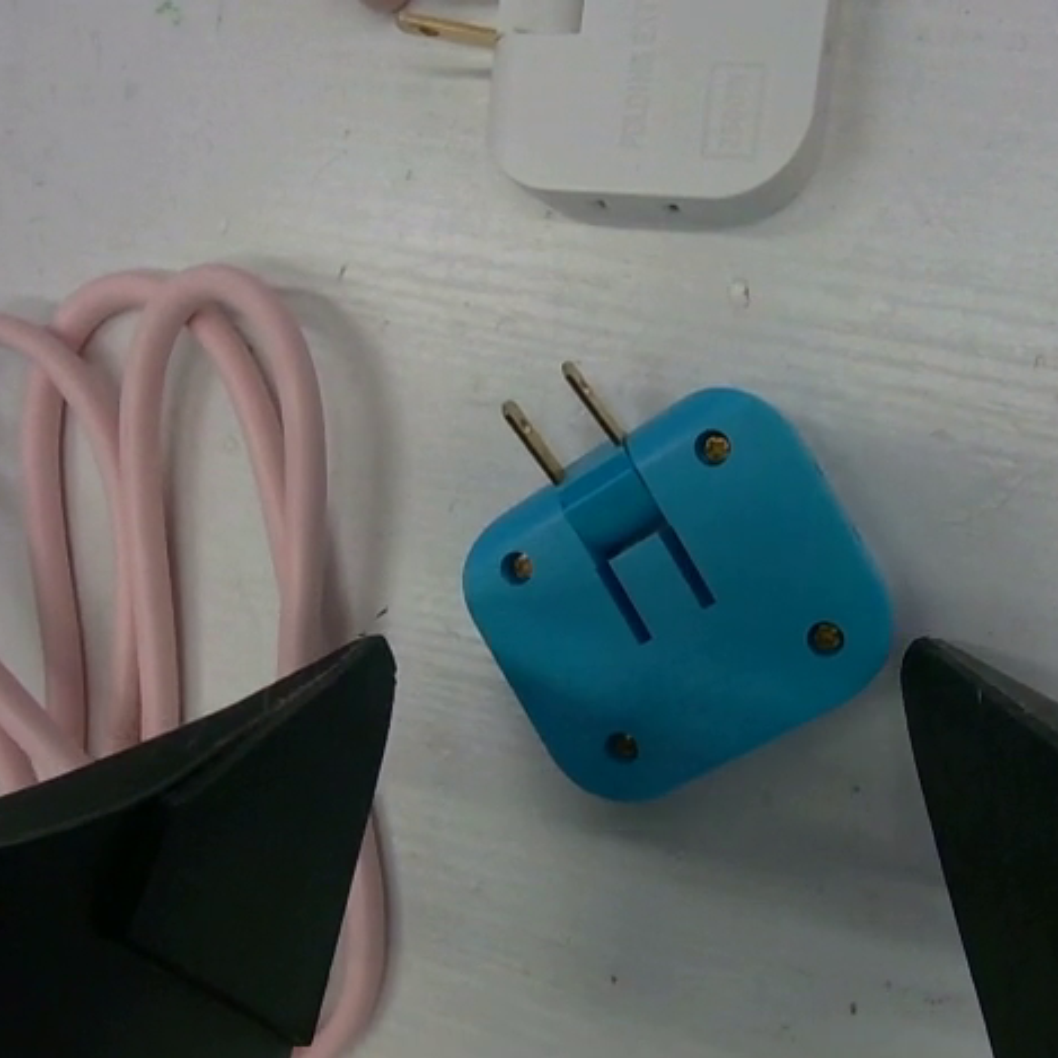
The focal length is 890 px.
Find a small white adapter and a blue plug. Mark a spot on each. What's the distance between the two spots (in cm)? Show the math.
Small white adapter: pixel (659, 102), depth ~ 14.0 cm
Blue plug: pixel (682, 592), depth ~ 14.7 cm
Offset in the image plane ~ 7.8 cm
Depth offset = 14.7 - 14.0 = 0.7 cm
Total distance = sqrt(offset in the image plane**2 + depth offset**2) = sqrt(7.8**2 + 0.7**2) = 7.8 cm
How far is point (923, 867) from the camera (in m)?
0.157
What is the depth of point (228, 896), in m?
0.094
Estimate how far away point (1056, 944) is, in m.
0.092
